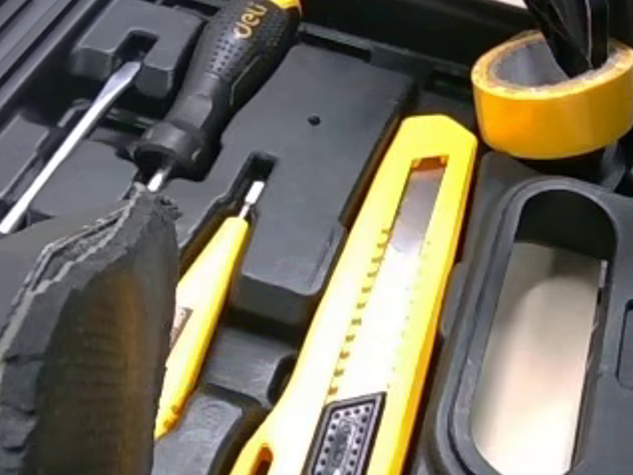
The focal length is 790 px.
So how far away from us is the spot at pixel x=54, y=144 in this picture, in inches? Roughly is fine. around 9 in
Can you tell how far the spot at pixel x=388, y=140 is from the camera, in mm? around 232 mm
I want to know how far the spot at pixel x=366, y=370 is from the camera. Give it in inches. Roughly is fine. around 7 in
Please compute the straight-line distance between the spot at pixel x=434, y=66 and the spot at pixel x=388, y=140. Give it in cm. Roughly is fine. around 5 cm
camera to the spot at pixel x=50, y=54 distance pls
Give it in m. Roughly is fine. around 0.24 m
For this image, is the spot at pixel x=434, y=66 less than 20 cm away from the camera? no
